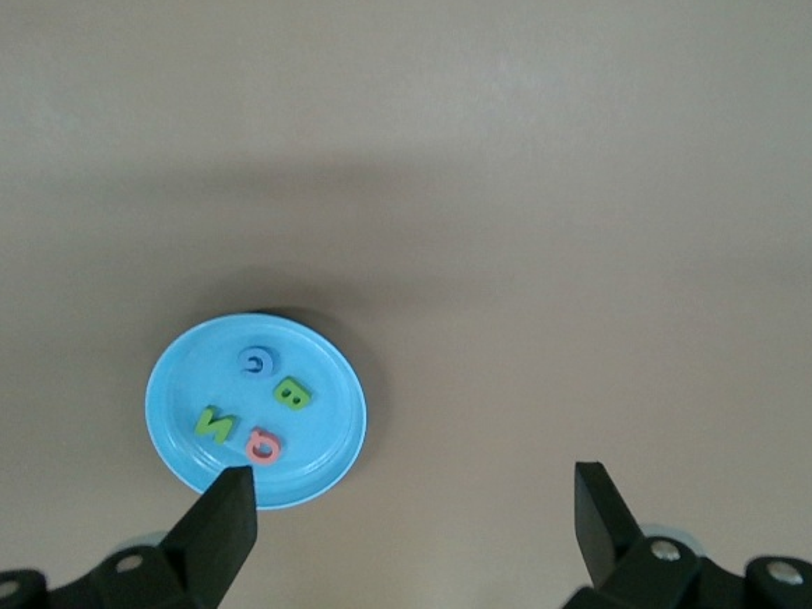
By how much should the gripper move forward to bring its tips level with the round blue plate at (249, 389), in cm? 33.7
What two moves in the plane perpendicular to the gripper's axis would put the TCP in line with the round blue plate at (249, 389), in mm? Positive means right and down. (-175, 86)
